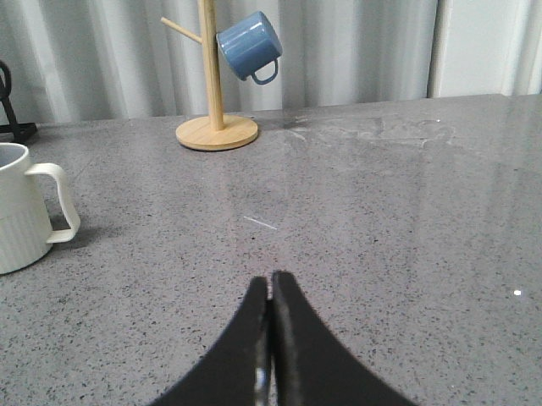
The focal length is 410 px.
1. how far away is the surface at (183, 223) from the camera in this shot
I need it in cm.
Approximately 41.9 cm.
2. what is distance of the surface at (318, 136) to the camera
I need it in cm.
Around 62.4 cm.
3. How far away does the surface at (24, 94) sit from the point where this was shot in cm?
Looks like 74.5 cm.
